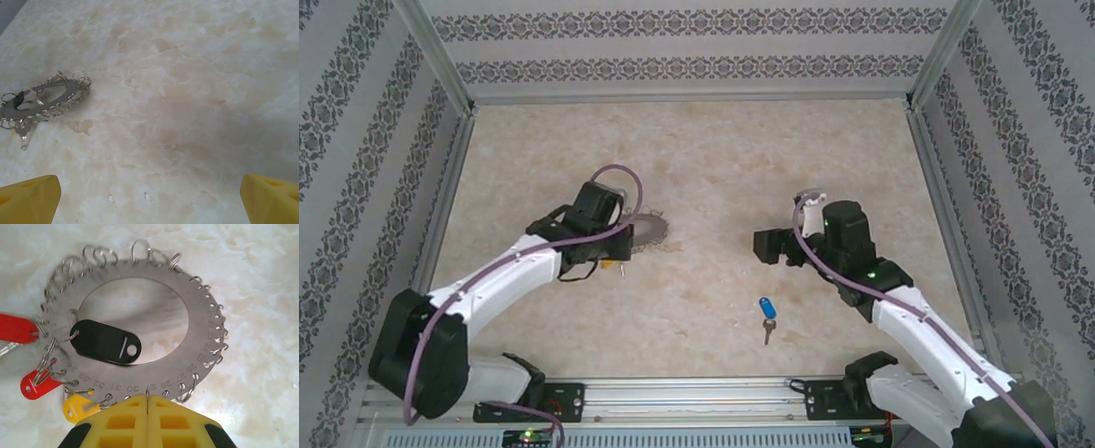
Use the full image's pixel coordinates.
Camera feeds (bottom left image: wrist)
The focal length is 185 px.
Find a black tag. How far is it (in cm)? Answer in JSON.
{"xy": [105, 340], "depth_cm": 14.4}
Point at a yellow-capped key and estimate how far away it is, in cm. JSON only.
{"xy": [77, 407], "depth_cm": 15.3}
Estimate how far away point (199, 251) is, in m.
0.201
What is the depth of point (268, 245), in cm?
22.2
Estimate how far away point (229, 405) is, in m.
0.197
